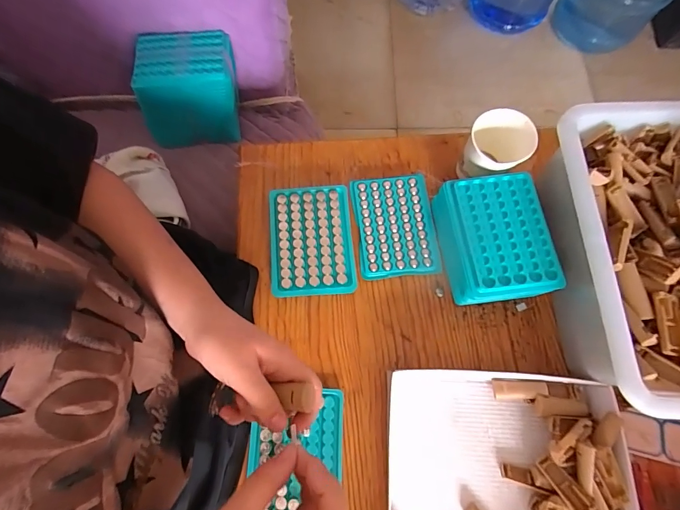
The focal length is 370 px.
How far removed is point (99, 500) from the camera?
229 millimetres

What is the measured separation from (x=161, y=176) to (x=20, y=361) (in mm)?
355

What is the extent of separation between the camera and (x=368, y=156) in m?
0.484

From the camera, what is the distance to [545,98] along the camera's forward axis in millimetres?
1458

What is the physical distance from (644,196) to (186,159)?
1.921 ft

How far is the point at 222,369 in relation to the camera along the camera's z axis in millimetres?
279

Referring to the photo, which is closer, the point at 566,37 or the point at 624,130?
the point at 624,130

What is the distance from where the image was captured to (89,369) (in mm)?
224

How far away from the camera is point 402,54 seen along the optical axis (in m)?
1.338

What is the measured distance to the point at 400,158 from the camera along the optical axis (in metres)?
0.497

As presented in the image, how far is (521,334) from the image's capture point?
1.430 feet

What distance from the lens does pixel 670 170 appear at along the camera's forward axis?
0.388 metres

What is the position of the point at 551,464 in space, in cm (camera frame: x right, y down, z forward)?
(19.8, 19.8, 37.5)

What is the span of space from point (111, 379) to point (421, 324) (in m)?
0.310

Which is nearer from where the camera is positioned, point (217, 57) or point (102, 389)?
point (102, 389)

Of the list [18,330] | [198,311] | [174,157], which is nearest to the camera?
[18,330]

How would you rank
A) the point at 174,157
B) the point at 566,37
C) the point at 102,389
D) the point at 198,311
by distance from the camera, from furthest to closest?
1. the point at 566,37
2. the point at 174,157
3. the point at 198,311
4. the point at 102,389

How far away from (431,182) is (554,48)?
3.756ft

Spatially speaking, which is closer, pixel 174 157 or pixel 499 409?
pixel 499 409

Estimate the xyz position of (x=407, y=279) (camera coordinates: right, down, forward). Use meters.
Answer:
(0.076, 0.028, 0.442)

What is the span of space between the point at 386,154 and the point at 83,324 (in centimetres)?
38.3

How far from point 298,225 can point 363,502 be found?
297mm

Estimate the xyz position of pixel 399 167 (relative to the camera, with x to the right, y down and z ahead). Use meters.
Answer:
(0.075, -0.114, 0.485)
